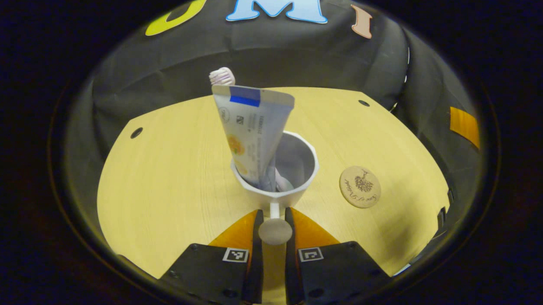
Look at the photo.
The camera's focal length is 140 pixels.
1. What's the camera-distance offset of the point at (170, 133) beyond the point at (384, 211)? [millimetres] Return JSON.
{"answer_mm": 134}
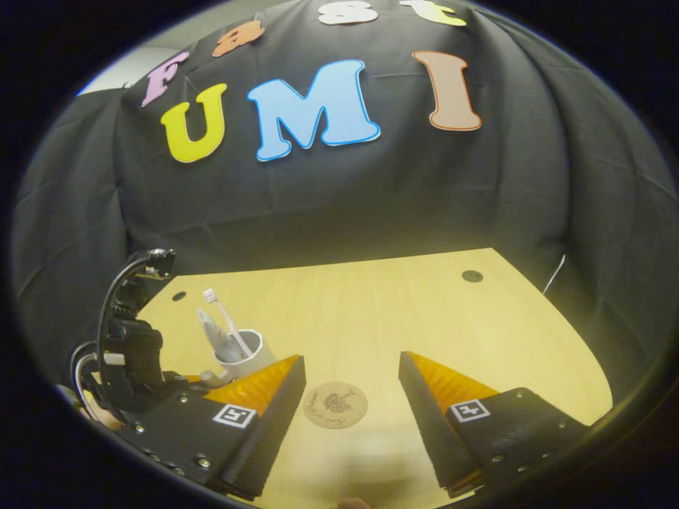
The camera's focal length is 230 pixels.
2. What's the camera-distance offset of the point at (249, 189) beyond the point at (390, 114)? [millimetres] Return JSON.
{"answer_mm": 184}
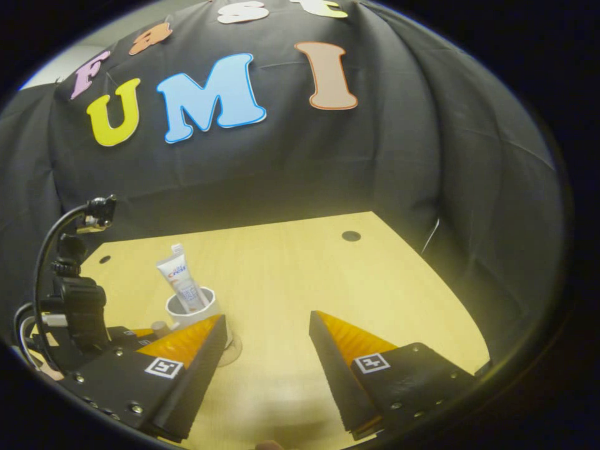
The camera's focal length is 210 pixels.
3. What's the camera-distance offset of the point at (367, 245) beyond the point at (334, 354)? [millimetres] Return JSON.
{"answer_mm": 439}
